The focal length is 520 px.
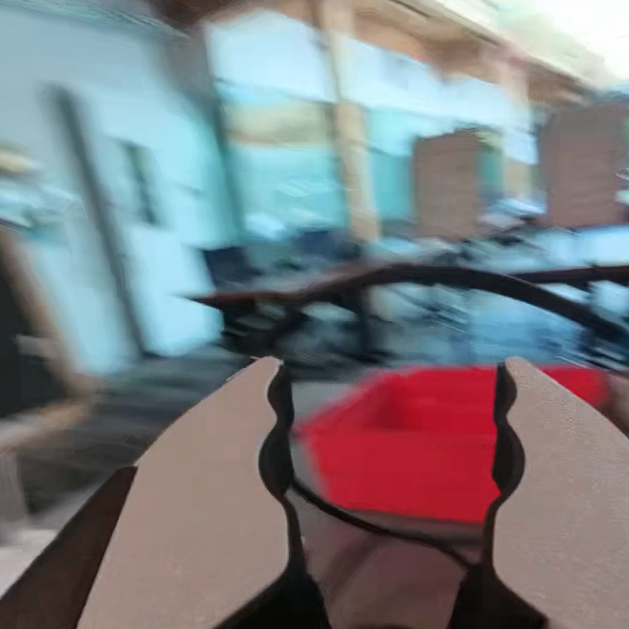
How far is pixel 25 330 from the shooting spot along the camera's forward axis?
594mm

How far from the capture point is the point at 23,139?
493.8cm

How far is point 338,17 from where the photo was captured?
195.02 inches

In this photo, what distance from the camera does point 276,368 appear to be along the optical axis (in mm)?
121

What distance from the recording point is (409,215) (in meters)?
1.656

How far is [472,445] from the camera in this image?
17.35 inches

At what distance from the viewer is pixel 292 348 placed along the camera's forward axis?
454.0 cm

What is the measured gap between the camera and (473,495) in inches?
18.07

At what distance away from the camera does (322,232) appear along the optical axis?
4629 millimetres
